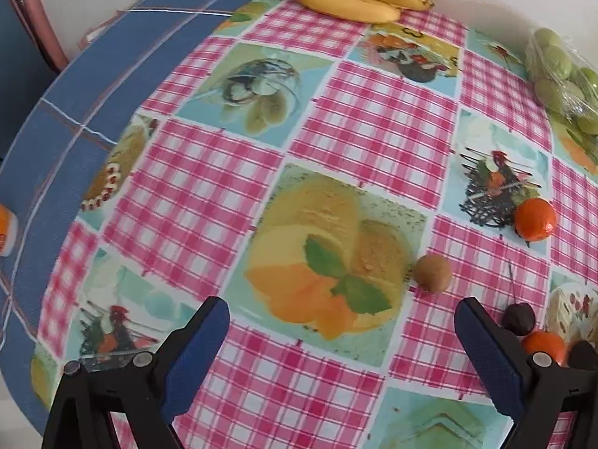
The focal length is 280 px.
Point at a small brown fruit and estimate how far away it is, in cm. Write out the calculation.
Pixel: (432, 273)
Edge pixels: (420, 288), (446, 257)
Size in pixels = sqrt((446 - 420)^2 + (288 - 257)^2) = 40 px
True size ≈ 2.6 cm
Distance = focal length * true size / size in pixels = 280 * 2.6 / 40 = 18.2 cm
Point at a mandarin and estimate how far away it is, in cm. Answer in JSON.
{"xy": [534, 218], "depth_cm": 18.5}
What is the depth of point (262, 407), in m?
0.15
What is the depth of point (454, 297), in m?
0.19
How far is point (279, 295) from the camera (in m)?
0.18
